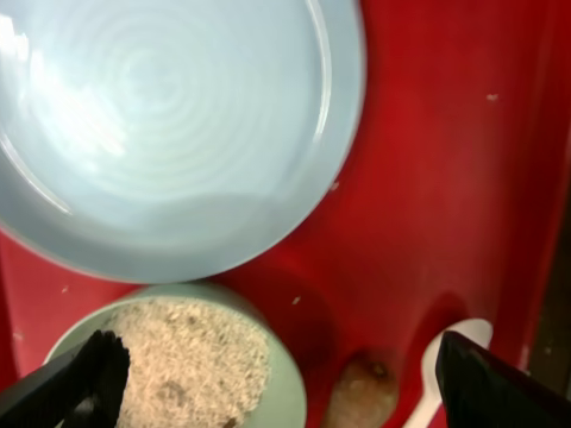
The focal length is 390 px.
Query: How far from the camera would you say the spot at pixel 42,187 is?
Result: 185 millimetres.
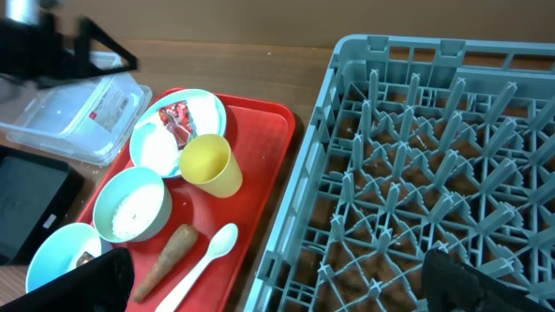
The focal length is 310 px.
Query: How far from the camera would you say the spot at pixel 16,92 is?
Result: 672 millimetres.
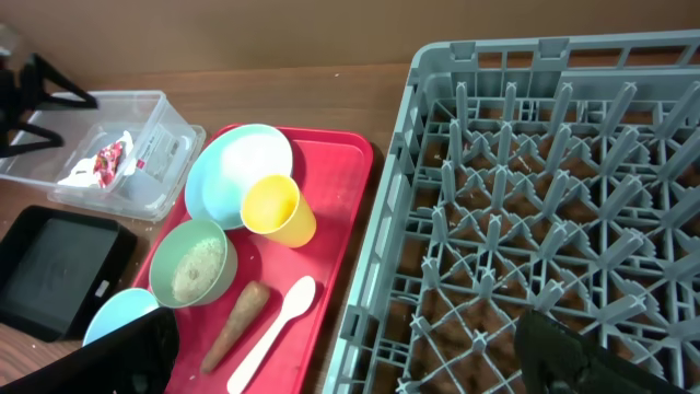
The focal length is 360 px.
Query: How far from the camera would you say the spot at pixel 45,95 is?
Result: 391 millimetres.
